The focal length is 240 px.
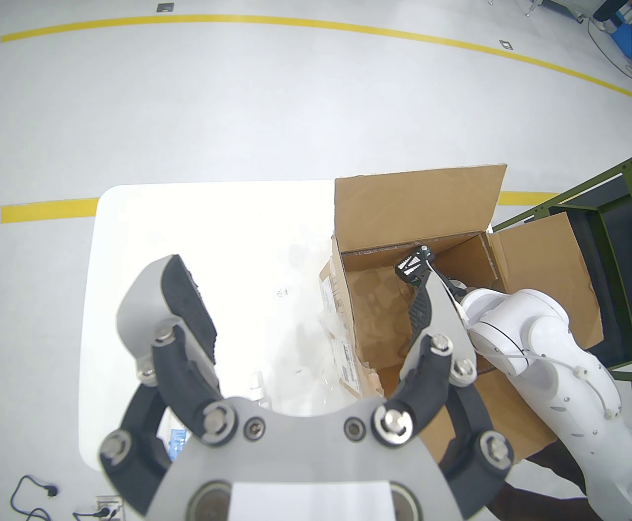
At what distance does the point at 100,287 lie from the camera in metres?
0.478

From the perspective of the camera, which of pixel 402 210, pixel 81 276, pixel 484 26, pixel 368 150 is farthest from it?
pixel 484 26

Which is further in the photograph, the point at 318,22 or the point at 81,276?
the point at 318,22

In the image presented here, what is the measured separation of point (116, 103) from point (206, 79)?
22.08 inches

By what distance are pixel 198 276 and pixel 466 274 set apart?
0.566 meters

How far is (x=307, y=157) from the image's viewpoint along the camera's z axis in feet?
4.516

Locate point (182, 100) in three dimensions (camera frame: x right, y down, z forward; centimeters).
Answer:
(-75.7, -98.5, 137.6)

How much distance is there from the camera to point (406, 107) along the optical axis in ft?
5.069

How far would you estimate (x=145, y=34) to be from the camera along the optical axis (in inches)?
57.55

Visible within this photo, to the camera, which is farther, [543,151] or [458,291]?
[543,151]

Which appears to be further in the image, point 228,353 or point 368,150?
point 368,150

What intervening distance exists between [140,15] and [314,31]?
1.259 metres

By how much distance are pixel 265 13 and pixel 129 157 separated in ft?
4.854

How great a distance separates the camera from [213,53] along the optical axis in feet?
4.857

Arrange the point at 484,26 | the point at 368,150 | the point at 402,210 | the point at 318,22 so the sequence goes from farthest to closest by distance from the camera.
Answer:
1. the point at 484,26
2. the point at 318,22
3. the point at 368,150
4. the point at 402,210

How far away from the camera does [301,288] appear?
0.534 meters

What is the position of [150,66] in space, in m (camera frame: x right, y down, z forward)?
(-1.003, -1.259, 1.408)

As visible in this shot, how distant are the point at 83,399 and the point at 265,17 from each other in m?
2.387

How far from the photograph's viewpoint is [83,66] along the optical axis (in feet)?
4.462

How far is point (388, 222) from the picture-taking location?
1.253 ft

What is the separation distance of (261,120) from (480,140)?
1.475m

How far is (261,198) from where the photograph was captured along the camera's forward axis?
1.881 feet

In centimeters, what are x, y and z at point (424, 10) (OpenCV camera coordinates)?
(102.6, -220.3, 185.6)
